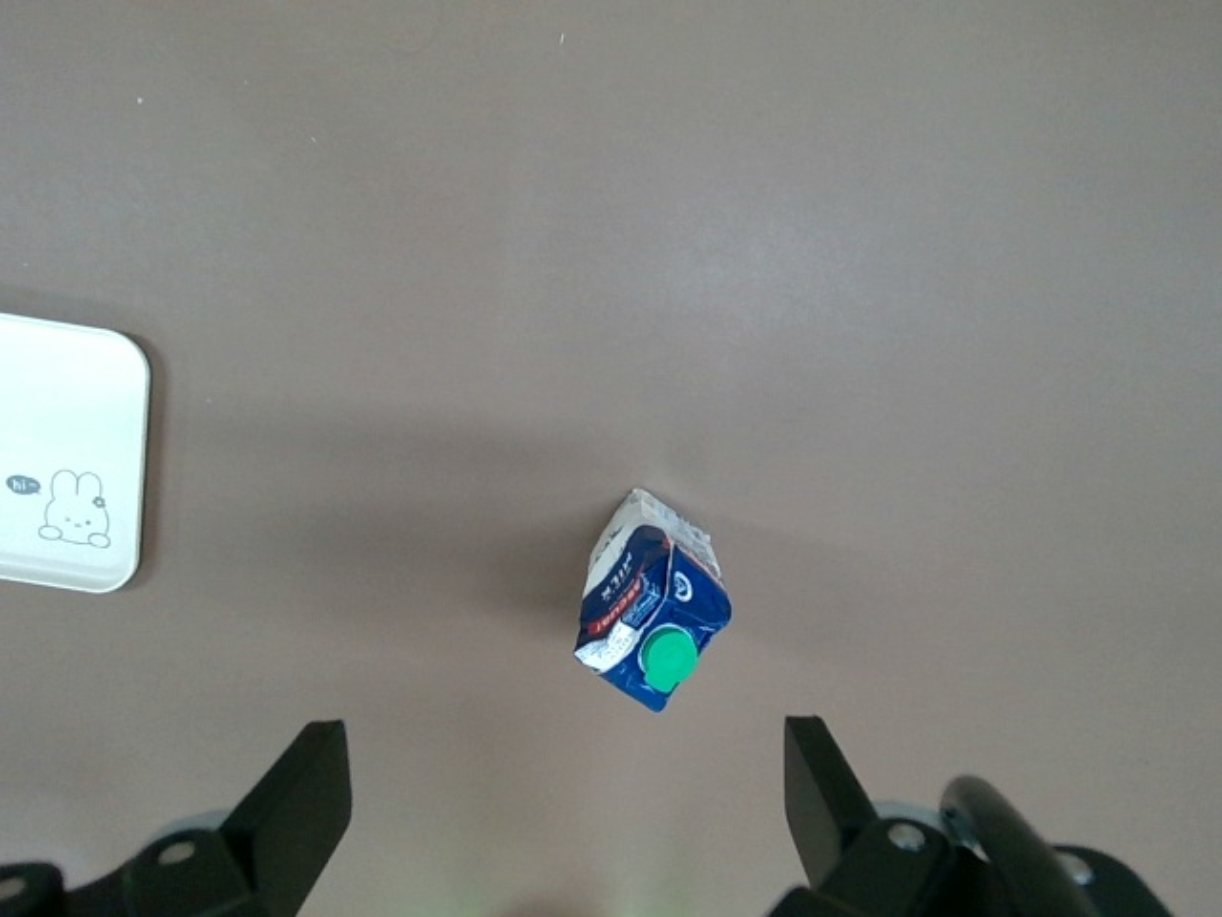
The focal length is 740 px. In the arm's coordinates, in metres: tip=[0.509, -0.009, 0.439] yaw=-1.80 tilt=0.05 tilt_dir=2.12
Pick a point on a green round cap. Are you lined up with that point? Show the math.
Green round cap: at (669, 654)
Spot straight below the gripper: (615, 452)
Error right in the picture ≈ 0.034 m
Error up in the picture ≈ -0.089 m
Picture right, in the arm's axes = (cos(yaw), sin(yaw)) = (cos(-1.80), sin(-1.80)) = (-0.227, -0.974)
Picture up, in the arm's axes = (-sin(yaw), cos(yaw)) = (0.974, -0.227)
Move = error right × picture right + error up × picture up = 0.034 × (-0.227, -0.974) + (-0.089) × (0.974, -0.227) = (-0.094, -0.013) m
Target = tip + move = (0.509, -0.009) + (-0.094, -0.013) = (0.415, -0.022) m
Length of the move = √((-0.094)² + (-0.013)²) = 0.095 m
Lined up (within 0.02 m)? 0.095 ≥ 0.02, so no
